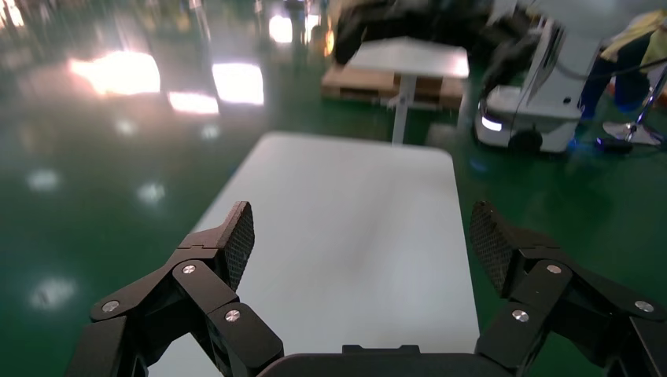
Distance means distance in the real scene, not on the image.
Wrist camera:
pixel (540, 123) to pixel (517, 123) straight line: 0.12 m
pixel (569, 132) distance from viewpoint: 1.96 m
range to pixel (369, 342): 0.52 m
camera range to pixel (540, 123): 1.95 m
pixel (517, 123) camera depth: 1.98 m
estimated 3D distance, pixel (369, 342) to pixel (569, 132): 2.03 m
